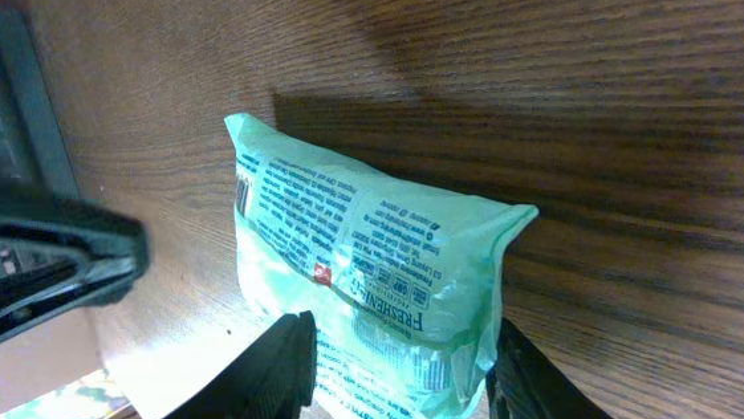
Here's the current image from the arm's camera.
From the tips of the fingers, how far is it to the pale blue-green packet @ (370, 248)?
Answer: 0.021 m.
